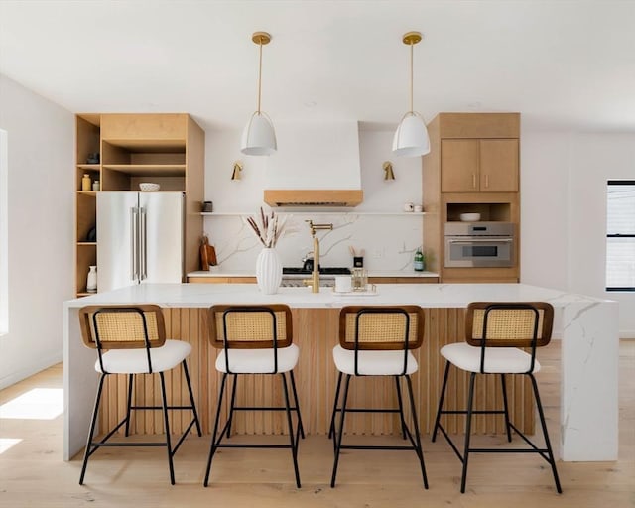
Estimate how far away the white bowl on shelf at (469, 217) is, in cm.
438.3
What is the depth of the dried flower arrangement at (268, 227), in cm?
240.8
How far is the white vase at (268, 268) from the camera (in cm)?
238.7
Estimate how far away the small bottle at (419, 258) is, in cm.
468.8
